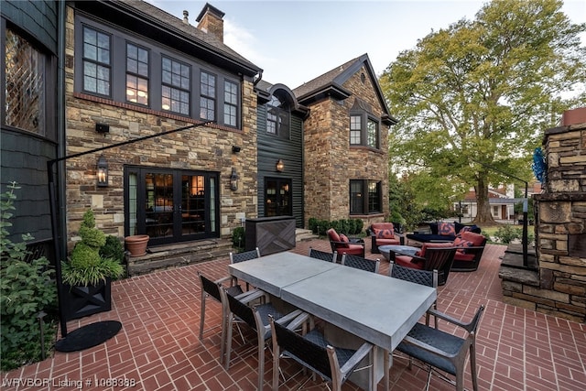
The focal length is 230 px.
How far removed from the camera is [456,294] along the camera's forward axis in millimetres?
4336

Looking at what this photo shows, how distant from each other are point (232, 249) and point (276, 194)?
12.2 ft

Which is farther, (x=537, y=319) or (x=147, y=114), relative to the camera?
(x=147, y=114)

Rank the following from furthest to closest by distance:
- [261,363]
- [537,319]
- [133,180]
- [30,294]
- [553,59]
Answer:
1. [553,59]
2. [133,180]
3. [537,319]
4. [30,294]
5. [261,363]

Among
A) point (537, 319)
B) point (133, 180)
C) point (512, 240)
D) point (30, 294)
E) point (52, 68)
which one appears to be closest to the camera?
point (30, 294)

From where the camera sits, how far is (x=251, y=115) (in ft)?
27.2

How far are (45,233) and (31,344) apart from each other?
1915mm

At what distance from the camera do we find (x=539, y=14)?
1082 centimetres

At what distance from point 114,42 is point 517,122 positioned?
17054 millimetres

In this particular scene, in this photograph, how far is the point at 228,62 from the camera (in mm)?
7418

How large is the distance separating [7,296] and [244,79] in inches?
305

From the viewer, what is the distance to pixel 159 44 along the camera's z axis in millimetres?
6328

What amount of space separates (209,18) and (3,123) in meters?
9.51

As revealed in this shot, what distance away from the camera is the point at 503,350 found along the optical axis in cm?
273

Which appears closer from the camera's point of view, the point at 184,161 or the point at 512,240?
the point at 184,161

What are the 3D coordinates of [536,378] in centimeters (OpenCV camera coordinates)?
(245, 184, 231)

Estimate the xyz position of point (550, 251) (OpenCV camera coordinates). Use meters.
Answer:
(3.99, 0.87, 3.55)

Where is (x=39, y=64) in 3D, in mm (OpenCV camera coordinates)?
(-4566, -2362, 4137)

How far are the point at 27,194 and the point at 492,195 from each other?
1854 inches

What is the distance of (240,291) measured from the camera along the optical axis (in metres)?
3.25

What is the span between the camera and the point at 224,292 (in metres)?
2.54

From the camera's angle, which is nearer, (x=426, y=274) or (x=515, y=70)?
(x=426, y=274)

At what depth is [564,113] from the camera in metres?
3.54
